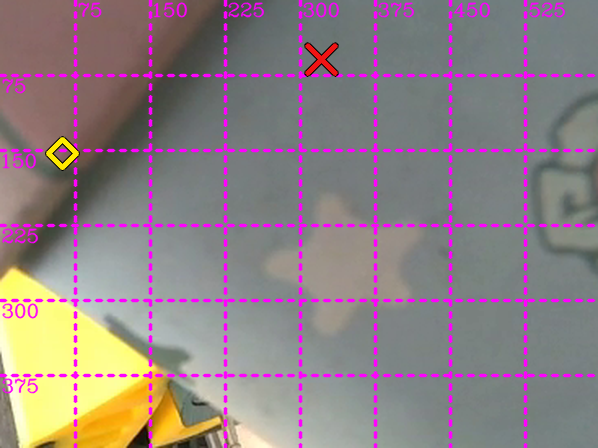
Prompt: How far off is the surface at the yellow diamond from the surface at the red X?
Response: 0.8 in

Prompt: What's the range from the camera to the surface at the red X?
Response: 1.9 in

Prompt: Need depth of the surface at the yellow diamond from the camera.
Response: 1.9 in

